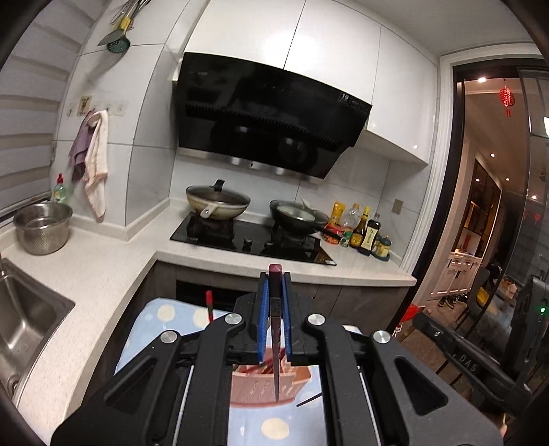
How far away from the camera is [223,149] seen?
1.100m

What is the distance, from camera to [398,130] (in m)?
0.916

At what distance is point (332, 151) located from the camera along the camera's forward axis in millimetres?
1106

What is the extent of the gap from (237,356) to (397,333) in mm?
1794

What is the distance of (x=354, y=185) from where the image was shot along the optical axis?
1.399 metres

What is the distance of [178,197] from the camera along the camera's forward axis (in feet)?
3.999

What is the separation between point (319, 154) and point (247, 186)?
472 millimetres

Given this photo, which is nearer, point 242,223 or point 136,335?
point 136,335

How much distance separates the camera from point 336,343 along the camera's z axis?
0.064 metres

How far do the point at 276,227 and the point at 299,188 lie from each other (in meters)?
0.320

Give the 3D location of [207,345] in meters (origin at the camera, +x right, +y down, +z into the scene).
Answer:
(-0.024, 0.043, 0.063)

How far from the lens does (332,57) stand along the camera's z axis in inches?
29.48

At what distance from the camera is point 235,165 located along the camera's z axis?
4.015ft

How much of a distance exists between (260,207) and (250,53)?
2.957 ft

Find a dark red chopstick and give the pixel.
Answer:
(276, 329)

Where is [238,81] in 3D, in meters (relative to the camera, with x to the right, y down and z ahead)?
(-0.153, -0.599, 0.745)

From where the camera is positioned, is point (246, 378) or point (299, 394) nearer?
point (246, 378)

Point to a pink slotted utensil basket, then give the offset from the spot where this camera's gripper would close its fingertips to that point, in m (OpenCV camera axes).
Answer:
[262,384], offset (-0.020, 0.236, 0.145)

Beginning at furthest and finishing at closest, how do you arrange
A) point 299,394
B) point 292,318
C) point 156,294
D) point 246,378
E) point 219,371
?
1. point 156,294
2. point 299,394
3. point 246,378
4. point 292,318
5. point 219,371

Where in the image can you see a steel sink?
[24,323]
